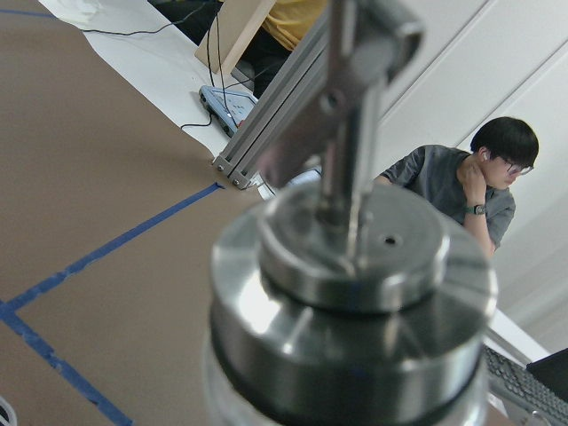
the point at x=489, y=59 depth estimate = 210.9 cm
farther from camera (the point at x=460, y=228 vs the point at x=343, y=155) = the point at x=460, y=228
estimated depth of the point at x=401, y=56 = 11.4 cm
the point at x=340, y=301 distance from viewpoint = 12.0 cm
